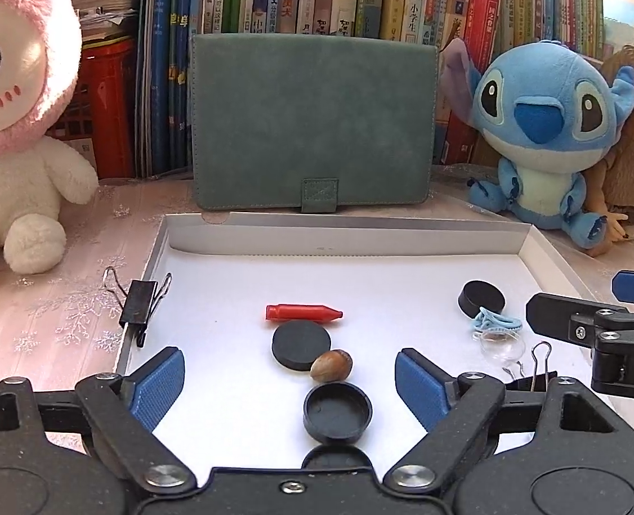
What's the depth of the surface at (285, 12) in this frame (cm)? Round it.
35 centimetres
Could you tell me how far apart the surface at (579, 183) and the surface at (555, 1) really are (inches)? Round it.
10 inches
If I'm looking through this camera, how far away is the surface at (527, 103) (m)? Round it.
0.31 metres
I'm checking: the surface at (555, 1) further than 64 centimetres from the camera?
no
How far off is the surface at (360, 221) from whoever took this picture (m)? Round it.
0.30 metres
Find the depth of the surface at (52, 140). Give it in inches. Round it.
11 inches
